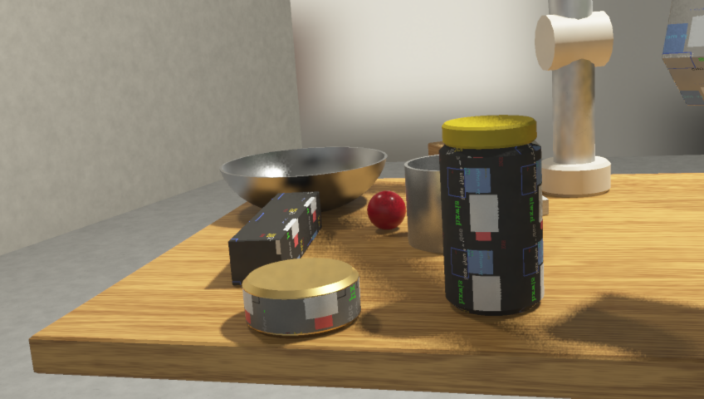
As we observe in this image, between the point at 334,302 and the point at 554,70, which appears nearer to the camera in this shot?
the point at 334,302

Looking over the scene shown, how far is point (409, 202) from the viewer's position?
0.771 metres

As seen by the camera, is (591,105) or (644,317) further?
(591,105)

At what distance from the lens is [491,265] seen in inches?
22.71

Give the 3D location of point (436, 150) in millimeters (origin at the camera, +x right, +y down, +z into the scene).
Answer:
(100, -58, 986)

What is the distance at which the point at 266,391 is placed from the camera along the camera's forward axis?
86.40 inches

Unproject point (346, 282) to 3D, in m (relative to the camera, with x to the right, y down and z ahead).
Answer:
(-0.004, 0.058, 0.583)

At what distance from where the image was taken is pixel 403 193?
101.5 cm

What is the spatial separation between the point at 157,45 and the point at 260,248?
4.213 meters

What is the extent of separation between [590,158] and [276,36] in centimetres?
502.4

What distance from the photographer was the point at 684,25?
0.541m

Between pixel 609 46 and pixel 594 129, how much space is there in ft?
0.305

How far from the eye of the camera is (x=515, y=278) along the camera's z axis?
22.83 inches

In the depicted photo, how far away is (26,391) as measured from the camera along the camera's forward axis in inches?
90.46

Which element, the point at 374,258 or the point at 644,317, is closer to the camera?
the point at 644,317

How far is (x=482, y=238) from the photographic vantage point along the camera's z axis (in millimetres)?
574

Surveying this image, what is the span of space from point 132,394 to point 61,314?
0.814 meters

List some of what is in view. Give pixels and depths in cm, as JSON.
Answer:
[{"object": "jar", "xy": [492, 214], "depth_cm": 56.9}, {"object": "ball", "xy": [386, 209], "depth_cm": 82.6}]
